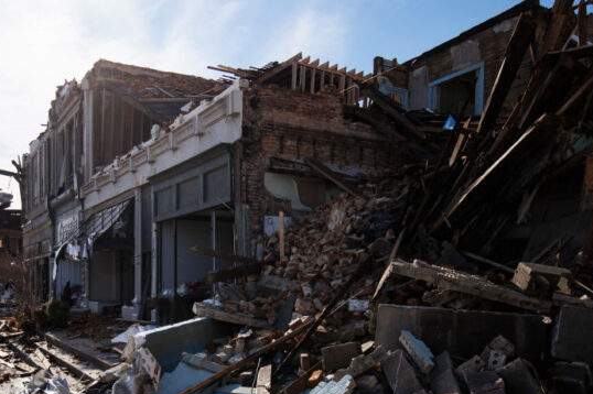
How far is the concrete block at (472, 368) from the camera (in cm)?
453.1
